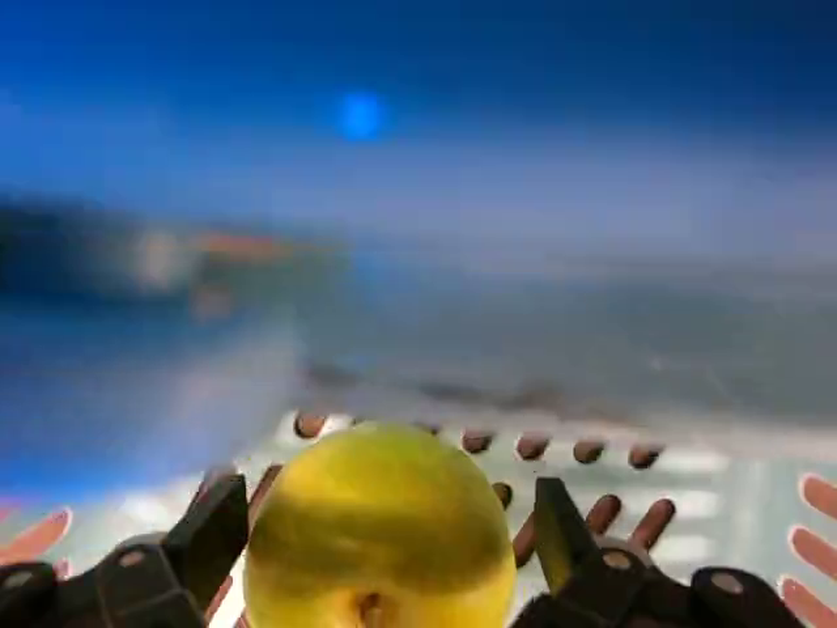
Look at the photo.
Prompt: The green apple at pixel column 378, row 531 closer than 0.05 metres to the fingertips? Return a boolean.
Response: True

